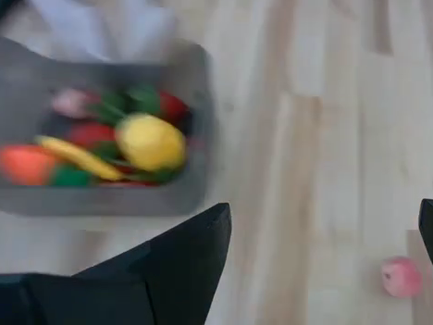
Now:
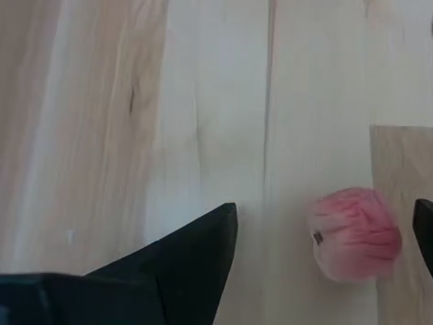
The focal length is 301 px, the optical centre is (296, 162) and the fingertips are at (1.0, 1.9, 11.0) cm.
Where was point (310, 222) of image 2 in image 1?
[383, 272]
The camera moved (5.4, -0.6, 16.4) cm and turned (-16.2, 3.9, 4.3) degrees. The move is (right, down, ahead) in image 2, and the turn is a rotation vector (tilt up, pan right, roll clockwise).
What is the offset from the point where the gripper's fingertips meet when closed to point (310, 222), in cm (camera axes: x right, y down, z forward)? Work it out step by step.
Match in image 1: (383, 272)
Lens distortion: small
With the camera's turn undone = (383, 272) rotated by (16.2, -3.9, -4.3) degrees = (361, 176)
Disparity in x = 361 - 310 = 51 px
Pixels from centre = 361 - 296 = 65 px
Depth = (focal length · move right - pixels from centre · move ahead) / disparity = (301 · 5.4 - 65 · 16.4) / 51 = (1625.4 - 1066) / 51 = 559.4 / 51 = 11.0 cm
Right of the camera = (x - centre x) · depth / focal length = (310 - 296) · 11.0 / 301 = 0.5 cm
Down from the camera = (y - centre y) · depth / focal length = (222 - 162) · 11.0 / 301 = 2.2 cm
From the fingertips = (right, down, depth) - fingertips = (0.5, 2.2, 11.0) - (1.0, 1.9, 11.0) = (-0.5, 0.3, 0.0) cm
Would the fingertips close on that exact spot? yes
